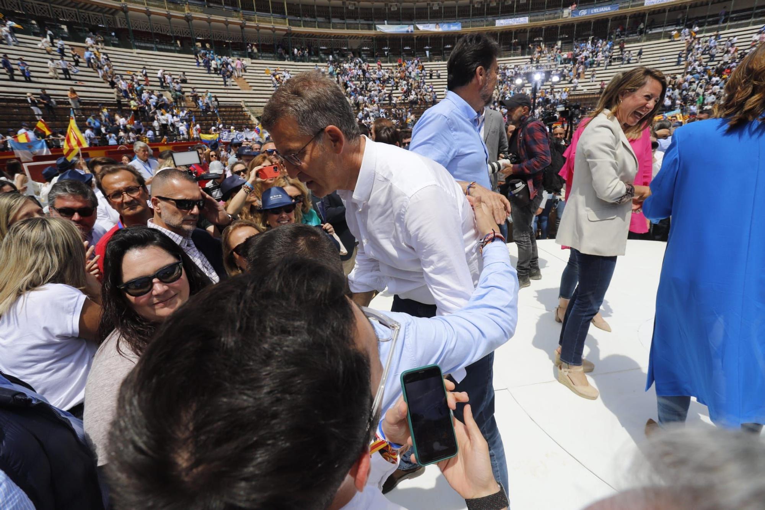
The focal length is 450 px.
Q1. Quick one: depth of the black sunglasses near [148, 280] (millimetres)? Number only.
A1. 1049

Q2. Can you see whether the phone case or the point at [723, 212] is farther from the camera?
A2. point at [723, 212]

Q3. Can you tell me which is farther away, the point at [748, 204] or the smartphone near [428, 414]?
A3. point at [748, 204]

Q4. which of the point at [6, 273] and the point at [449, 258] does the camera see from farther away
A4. point at [6, 273]

